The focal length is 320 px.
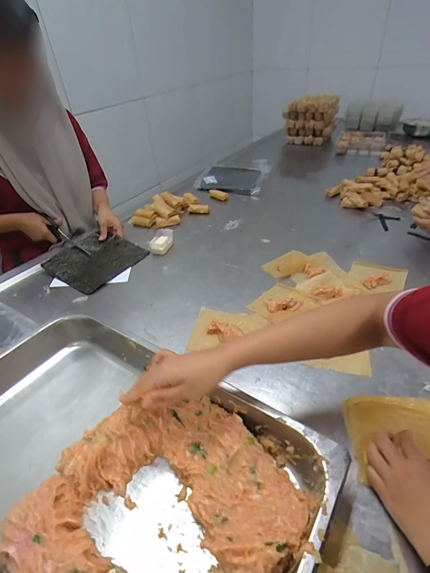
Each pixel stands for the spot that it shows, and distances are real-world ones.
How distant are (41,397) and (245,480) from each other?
0.36 metres

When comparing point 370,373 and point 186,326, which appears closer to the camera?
point 370,373

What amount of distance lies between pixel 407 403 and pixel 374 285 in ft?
0.98

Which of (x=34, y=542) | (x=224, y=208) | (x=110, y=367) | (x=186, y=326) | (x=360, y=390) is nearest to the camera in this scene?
(x=34, y=542)

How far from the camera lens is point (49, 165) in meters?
0.85

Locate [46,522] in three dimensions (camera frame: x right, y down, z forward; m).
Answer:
(-0.192, 0.269, 0.361)

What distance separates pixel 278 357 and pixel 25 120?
820 millimetres

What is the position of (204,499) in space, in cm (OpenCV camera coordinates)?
(-1.3, 24.9, 37.2)

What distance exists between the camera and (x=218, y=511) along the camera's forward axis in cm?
36.0

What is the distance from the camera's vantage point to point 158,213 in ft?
3.19

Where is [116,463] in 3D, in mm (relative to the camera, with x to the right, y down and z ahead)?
(-127, 229, 410)

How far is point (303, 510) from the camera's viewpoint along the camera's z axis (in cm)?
34.5

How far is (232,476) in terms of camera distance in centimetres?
38.3

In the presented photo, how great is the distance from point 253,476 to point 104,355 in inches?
13.04

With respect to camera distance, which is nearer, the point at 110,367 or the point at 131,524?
the point at 131,524

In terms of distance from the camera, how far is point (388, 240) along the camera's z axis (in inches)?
33.12

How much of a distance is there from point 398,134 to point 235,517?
1.61 m

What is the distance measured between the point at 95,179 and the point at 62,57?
113.0 cm

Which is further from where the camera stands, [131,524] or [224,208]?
[224,208]

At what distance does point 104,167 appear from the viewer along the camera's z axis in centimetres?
237.1

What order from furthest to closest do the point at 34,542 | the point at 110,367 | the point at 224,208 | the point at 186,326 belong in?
1. the point at 224,208
2. the point at 186,326
3. the point at 110,367
4. the point at 34,542

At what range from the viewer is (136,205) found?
2179 millimetres

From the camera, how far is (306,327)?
0.40 metres
